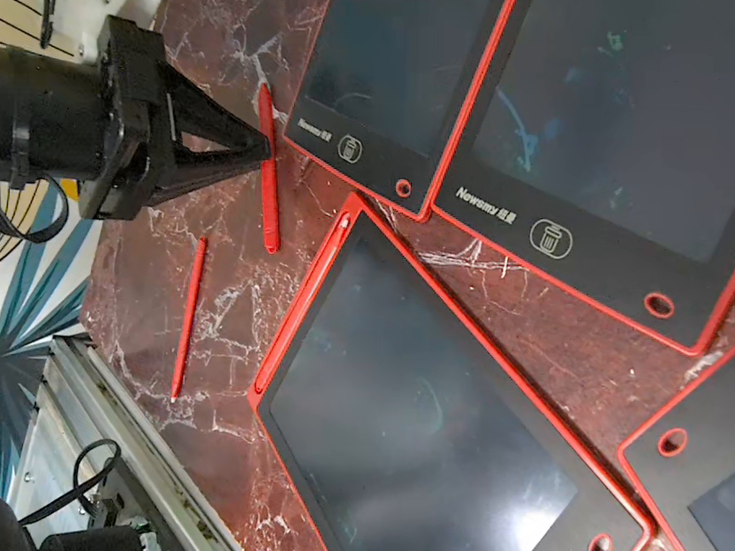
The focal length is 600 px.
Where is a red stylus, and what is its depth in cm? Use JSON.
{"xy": [267, 108], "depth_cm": 40.4}
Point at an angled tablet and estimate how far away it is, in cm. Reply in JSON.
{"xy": [479, 527], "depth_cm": 25.4}
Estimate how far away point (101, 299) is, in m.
0.560
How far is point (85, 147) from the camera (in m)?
0.303
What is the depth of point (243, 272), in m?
0.404
